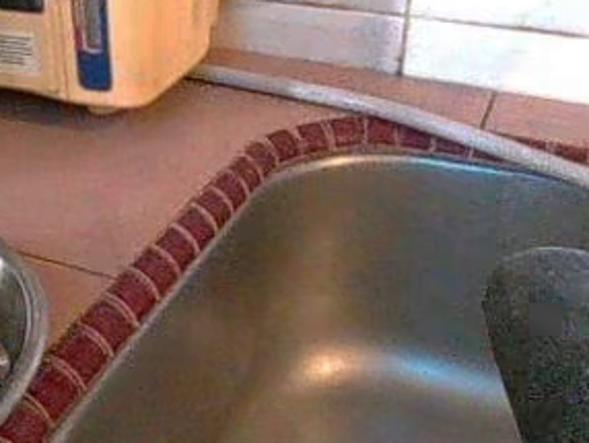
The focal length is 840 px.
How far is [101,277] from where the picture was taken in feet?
1.030

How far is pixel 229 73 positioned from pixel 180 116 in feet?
0.169

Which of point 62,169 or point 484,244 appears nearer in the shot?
point 62,169

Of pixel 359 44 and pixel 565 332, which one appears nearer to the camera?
pixel 565 332

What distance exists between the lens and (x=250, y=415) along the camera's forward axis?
16.30 inches

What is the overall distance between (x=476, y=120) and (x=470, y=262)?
76 millimetres

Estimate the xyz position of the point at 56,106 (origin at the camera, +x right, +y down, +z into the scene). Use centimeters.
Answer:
(-13.0, -6.3, 43.7)

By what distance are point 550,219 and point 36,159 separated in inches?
9.77

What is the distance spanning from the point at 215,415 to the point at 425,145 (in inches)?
6.72

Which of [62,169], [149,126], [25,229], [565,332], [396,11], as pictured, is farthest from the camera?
[396,11]

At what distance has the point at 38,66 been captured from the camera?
1.278ft

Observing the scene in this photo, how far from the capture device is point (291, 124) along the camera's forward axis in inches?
17.30

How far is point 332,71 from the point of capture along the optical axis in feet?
1.654

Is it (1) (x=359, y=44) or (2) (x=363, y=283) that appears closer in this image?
(2) (x=363, y=283)

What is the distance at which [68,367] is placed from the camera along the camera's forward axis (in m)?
0.268

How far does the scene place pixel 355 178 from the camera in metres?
0.429

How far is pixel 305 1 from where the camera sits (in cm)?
50.2

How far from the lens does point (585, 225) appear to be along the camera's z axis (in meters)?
0.411

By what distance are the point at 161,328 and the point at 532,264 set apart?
234 millimetres

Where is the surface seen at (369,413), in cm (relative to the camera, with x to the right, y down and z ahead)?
(3.8, 10.1, 44.5)

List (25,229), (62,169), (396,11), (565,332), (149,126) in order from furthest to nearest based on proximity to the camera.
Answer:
1. (396,11)
2. (149,126)
3. (62,169)
4. (25,229)
5. (565,332)

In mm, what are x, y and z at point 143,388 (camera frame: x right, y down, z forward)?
(-58, 63, 306)

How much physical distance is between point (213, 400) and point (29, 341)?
0.148 meters
